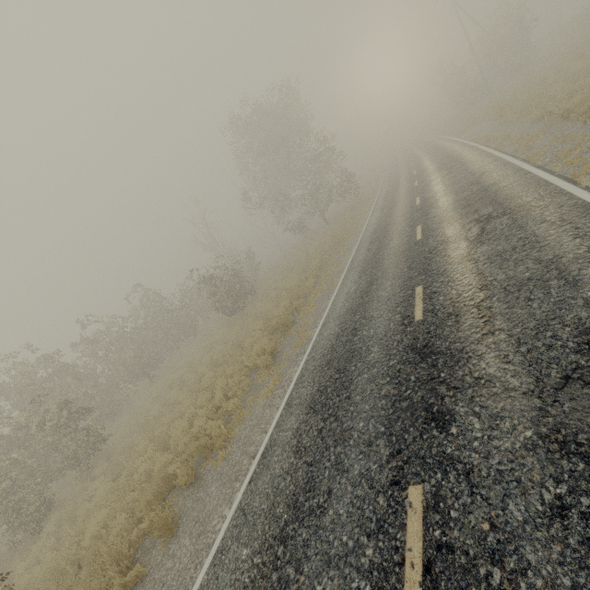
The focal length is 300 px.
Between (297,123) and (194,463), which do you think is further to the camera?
(297,123)

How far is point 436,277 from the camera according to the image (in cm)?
726

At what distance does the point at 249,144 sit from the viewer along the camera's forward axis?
1054 inches

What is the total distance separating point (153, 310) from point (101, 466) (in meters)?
15.1

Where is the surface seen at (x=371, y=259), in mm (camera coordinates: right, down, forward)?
(3130, -1461, 12141)

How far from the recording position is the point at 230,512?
5.45 meters

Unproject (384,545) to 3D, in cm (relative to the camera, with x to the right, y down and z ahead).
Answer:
(98, 272, 321)

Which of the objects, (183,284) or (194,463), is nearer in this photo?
(194,463)

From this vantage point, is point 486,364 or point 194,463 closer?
point 486,364

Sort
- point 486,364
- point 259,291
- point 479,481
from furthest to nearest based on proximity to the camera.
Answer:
point 259,291
point 486,364
point 479,481

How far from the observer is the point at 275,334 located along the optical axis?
13.2 meters

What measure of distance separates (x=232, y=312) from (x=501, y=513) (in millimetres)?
21326

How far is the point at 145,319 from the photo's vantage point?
83.4 ft

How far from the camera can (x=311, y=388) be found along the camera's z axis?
7000 millimetres

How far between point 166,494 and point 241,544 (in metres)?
4.51

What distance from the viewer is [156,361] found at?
23.1 meters

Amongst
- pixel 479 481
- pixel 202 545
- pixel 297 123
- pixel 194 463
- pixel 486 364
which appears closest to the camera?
pixel 479 481

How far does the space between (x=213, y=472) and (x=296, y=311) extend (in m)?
7.79

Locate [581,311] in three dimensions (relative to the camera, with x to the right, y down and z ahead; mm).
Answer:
(3915, 221, 4035)

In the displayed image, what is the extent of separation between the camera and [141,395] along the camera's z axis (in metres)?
20.8

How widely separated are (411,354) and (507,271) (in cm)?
251

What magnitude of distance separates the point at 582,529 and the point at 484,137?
2119 cm

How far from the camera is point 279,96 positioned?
28.1m
